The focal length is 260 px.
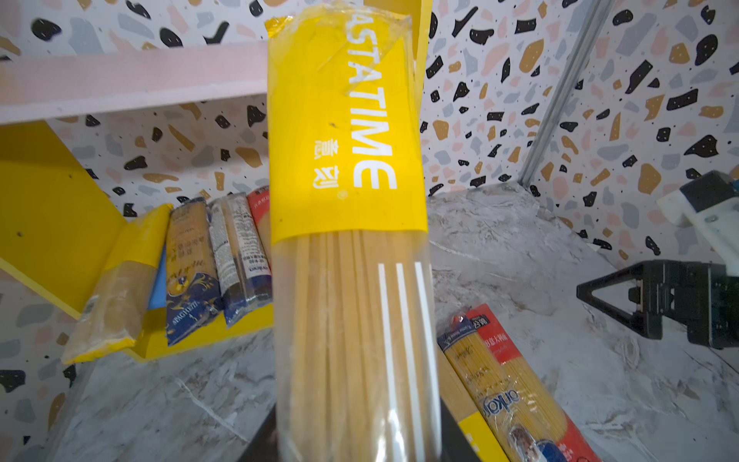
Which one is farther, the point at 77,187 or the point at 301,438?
the point at 77,187

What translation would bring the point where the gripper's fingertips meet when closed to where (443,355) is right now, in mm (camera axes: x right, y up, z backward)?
(139, -136, -362)

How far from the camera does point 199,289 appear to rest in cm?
36.3

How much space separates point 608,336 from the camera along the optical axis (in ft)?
1.628

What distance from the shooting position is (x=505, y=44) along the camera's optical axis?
0.598 m

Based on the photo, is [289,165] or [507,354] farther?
[507,354]

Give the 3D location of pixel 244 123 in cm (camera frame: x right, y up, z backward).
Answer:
(-27.0, 24.8, -58.1)

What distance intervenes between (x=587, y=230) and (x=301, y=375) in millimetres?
918

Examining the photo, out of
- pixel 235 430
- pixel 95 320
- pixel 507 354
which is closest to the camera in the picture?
pixel 95 320

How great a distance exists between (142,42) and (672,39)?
0.978m

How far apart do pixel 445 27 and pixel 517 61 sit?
0.694 feet

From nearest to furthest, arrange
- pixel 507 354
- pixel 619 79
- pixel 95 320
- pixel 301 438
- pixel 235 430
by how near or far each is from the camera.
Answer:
1. pixel 301 438
2. pixel 95 320
3. pixel 235 430
4. pixel 507 354
5. pixel 619 79

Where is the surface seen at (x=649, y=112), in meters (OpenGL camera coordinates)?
(0.608, 0.259, -0.553)

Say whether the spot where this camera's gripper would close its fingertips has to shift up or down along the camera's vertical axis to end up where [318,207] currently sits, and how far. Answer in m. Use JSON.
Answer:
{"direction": "up", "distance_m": 0.062}

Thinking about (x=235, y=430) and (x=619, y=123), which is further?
(x=619, y=123)

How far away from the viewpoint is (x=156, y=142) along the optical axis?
0.558 metres

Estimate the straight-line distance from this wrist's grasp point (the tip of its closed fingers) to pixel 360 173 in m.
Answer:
0.074

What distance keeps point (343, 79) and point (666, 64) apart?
774 millimetres

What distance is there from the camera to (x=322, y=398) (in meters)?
0.065

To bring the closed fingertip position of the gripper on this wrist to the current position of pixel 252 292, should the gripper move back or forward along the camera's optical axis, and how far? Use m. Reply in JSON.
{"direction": "forward", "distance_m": 0.281}

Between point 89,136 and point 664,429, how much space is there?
3.684ft

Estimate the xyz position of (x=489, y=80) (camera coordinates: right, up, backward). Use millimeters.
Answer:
(314, 378, -650)

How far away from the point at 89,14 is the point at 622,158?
1081 mm

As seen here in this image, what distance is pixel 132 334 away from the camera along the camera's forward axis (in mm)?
343

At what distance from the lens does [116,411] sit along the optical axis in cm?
43.0

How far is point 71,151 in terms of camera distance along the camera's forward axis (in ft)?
1.723

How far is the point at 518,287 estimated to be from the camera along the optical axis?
577 mm
